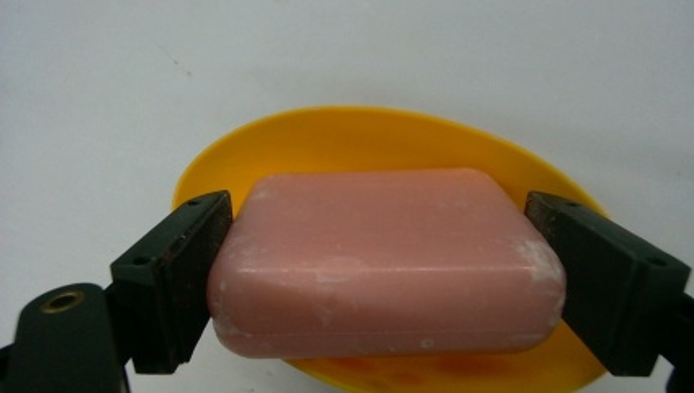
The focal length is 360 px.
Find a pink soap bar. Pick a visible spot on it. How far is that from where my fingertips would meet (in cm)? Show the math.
Where the fingertips would meet: pixel (374, 217), depth ≈ 11.2 cm
Pink soap bar: pixel (393, 262), depth ≈ 6.8 cm
Forward = object depth - fingertip depth = 6.8 - 11.2 = -4.4 cm
Right of the fingertips ≈ 0.0 cm
Down from the fingertips ≈ 0.6 cm
Distance = sqrt(forward^2 + right^2 + down^2) = sqrt((-4.4)^2 + 0.0^2 + 0.6^2) = 4.4 cm
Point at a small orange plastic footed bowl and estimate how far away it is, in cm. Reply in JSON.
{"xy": [328, 138], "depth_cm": 11.9}
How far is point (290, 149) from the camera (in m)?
0.12
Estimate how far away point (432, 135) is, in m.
0.10
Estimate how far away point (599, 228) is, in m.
0.07
